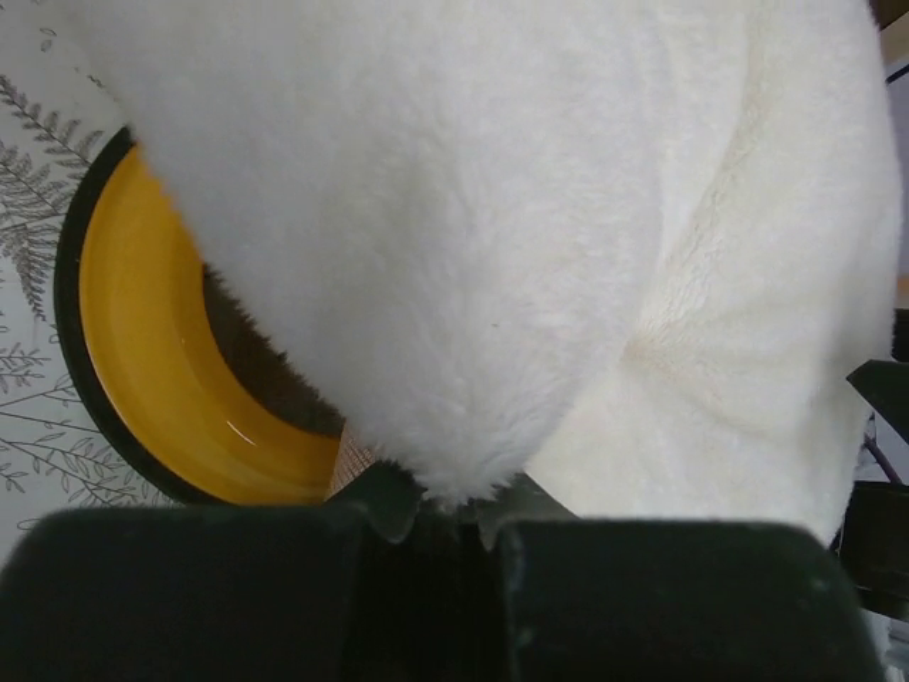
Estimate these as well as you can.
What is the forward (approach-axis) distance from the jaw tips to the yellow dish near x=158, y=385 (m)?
approx. 0.038 m
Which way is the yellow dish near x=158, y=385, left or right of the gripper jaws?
left
